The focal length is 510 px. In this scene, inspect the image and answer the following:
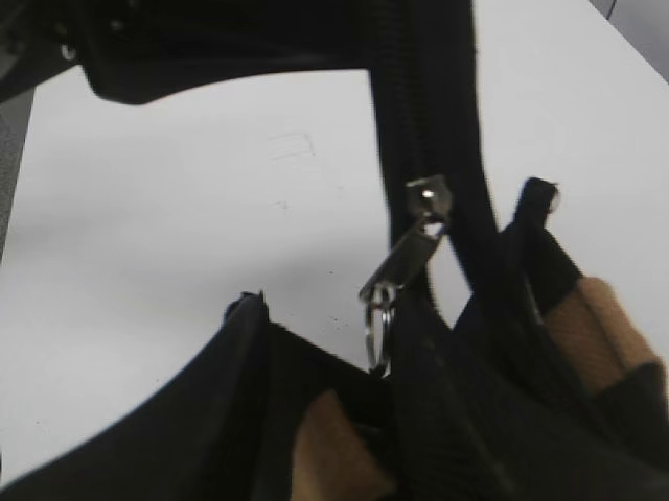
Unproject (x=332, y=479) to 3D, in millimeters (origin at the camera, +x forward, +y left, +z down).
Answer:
(120, 1, 57)

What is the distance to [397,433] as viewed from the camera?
122 millimetres

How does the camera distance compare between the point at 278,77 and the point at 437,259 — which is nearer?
the point at 437,259

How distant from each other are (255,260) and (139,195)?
0.126m

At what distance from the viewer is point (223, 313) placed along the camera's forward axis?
1.137 ft

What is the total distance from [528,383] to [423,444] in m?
0.042

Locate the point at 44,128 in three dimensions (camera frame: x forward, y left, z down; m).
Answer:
(0.489, 0.276, -0.097)

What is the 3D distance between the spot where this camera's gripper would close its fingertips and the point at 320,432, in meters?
0.024

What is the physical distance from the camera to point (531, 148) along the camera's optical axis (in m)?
0.406

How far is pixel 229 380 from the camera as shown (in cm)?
8.3

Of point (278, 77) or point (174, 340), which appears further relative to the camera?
point (278, 77)

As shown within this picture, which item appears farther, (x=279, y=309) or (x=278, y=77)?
(x=278, y=77)

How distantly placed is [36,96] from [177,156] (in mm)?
195

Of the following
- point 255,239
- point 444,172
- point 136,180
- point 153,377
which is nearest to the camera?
point 444,172

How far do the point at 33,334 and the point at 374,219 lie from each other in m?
0.249

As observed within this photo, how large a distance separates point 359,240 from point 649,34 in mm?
361

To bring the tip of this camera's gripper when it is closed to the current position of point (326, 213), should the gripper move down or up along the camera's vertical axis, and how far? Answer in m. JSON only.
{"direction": "up", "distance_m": 0.039}

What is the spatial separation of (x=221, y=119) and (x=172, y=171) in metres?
0.071

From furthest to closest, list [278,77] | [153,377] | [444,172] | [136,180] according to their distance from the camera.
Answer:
[278,77]
[136,180]
[153,377]
[444,172]

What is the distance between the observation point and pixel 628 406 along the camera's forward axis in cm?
12.3

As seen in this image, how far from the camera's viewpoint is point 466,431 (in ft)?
0.225

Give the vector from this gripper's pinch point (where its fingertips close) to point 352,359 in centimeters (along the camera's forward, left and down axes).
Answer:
(19.5, -1.1, 5.4)

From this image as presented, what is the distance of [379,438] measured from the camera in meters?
0.122

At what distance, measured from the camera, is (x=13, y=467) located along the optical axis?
0.978 ft

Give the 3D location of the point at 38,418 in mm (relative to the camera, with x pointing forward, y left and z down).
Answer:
(315, 182, 114)

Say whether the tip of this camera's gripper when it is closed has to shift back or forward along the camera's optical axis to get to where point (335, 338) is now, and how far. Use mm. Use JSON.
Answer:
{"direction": "forward", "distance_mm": 205}

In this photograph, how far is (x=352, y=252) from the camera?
365 mm
